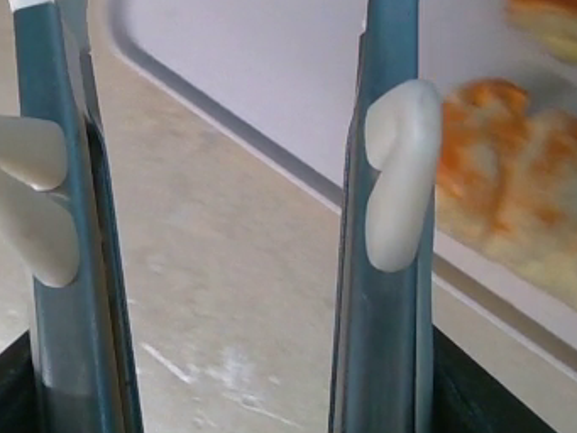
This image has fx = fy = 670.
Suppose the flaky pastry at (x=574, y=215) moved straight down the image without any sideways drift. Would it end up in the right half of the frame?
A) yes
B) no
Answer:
A)
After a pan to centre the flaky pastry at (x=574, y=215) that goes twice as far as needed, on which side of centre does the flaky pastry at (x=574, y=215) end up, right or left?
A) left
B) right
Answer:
A)
